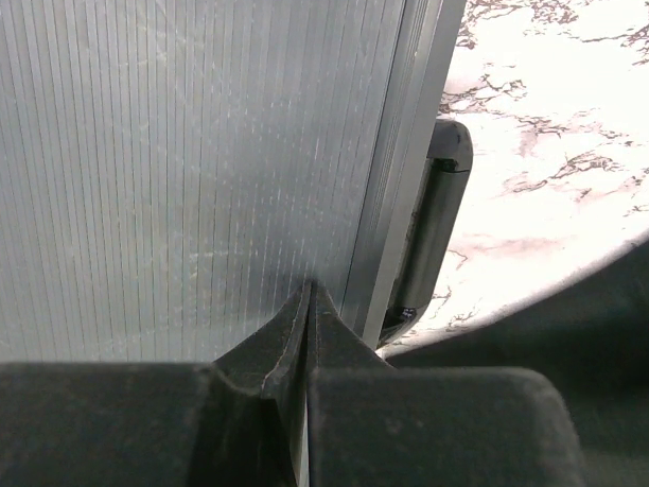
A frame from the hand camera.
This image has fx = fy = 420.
the spot at pixel (461,248) distance from lens - 26.7 centimetres.
straight-line distance the spot at pixel (406,191) to the spot at pixel (461,248) - 14.4 centimetres.
the spot at pixel (574,265) z-depth - 28.3 centimetres.
